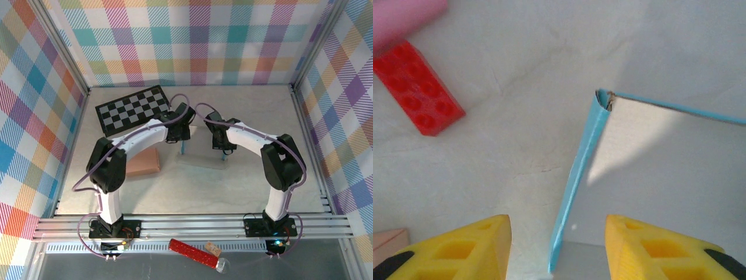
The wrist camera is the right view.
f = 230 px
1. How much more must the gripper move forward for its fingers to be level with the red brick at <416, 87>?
Around 9.4 cm forward.
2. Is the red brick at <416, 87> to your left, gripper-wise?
Yes
